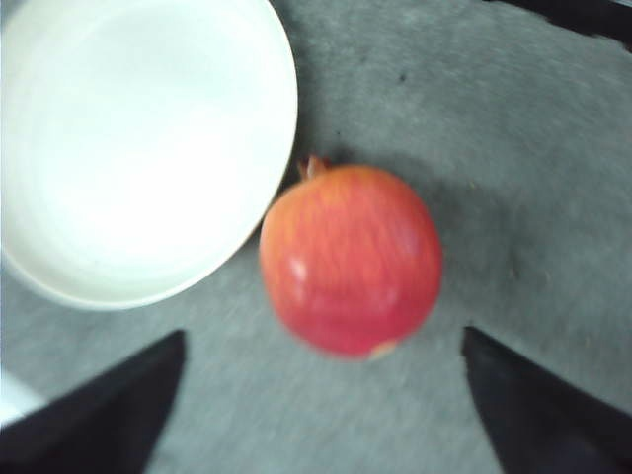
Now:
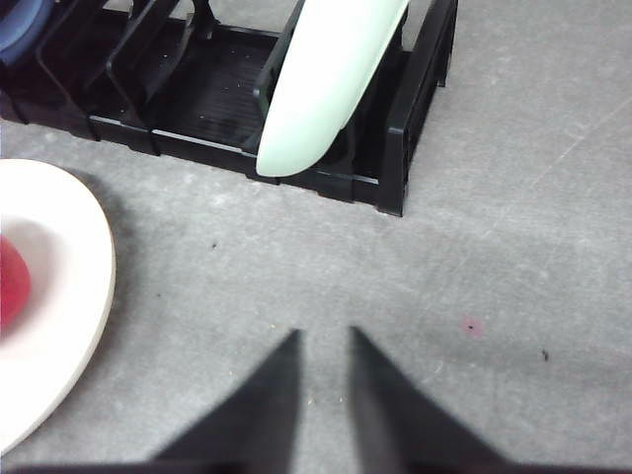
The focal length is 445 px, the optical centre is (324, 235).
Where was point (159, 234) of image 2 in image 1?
[335, 57]
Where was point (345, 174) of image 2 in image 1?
out of view
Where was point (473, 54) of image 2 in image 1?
out of view
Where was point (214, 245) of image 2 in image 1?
[403, 77]
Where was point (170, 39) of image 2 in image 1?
out of view
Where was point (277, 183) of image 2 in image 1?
[489, 1]
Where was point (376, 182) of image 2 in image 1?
out of view
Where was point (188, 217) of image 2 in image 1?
[370, 38]
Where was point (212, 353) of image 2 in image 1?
hidden
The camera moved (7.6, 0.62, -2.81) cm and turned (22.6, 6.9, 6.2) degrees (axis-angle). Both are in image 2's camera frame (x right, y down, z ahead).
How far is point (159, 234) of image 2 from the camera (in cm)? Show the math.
In image 1: (335, 57)
Lens distortion: small
Without the rotation = (335, 57) rotated by (-22.6, -6.9, -6.2) degrees = (273, 243)
Shift in x = 273 - 159 = 114 px
Pixels from centre = 273 - 324 = -51 px
Depth = (focal length * move right - pixels from centre * move ahead) / shift = (445 * 7.6 - (-51) * (-2.81)) / 114 = (3382 - 143.31) / 114 = 3238.69 / 114 = 28.4 cm
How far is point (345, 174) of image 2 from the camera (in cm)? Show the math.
In image 1: out of view, so can't triangulate
Depth by eye ≈ 25.9 cm
